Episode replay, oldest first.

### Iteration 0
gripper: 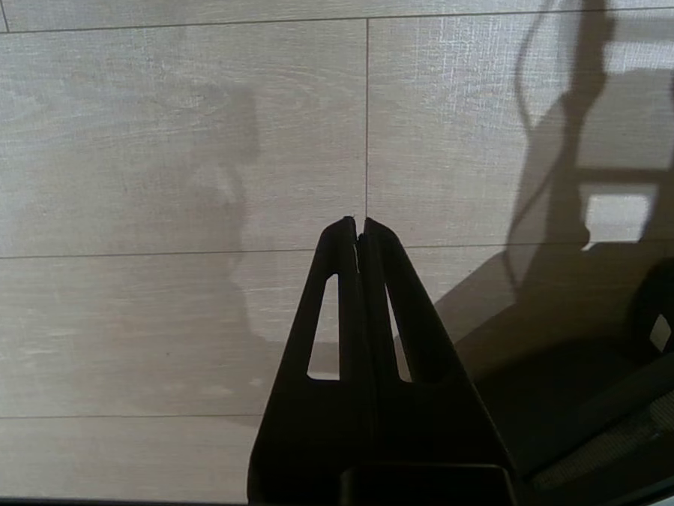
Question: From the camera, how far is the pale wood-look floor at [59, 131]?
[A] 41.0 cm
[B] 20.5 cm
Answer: A

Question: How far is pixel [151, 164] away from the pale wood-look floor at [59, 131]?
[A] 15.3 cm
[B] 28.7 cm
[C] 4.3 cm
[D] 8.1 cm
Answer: D


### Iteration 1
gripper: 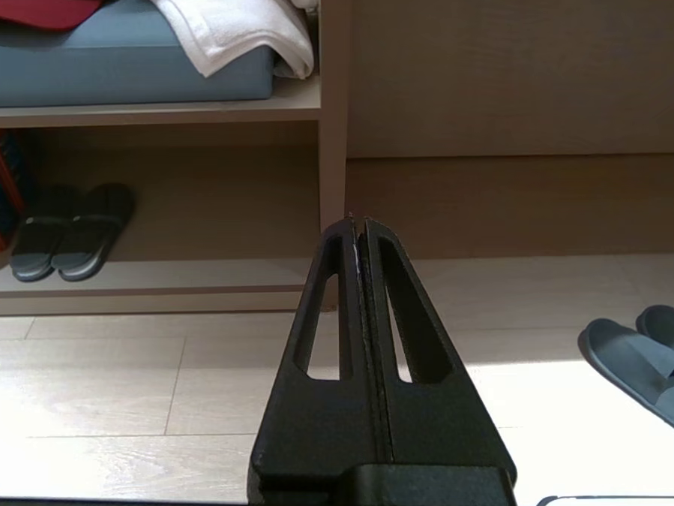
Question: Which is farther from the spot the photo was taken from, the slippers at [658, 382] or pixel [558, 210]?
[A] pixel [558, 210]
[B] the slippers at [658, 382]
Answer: A

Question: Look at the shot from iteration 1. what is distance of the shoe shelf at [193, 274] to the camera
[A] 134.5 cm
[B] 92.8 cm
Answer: B

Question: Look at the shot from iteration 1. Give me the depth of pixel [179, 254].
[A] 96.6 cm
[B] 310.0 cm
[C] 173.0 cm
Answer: A

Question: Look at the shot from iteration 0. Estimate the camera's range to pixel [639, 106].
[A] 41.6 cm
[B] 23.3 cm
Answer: A

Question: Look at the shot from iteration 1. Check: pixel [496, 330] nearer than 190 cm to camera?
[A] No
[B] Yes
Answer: B

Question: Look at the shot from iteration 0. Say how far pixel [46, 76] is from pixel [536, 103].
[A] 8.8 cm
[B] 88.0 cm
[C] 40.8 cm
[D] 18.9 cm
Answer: C

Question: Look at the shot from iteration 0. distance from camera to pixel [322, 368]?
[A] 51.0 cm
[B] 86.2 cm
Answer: A

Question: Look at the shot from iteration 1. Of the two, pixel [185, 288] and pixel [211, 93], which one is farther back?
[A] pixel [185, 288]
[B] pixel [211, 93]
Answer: A

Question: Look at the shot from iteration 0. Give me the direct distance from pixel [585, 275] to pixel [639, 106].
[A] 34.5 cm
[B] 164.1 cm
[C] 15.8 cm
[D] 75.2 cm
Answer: C

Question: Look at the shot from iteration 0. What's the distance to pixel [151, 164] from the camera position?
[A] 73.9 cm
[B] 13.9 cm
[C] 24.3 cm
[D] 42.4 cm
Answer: D

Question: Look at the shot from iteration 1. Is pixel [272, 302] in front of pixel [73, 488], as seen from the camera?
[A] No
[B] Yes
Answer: A

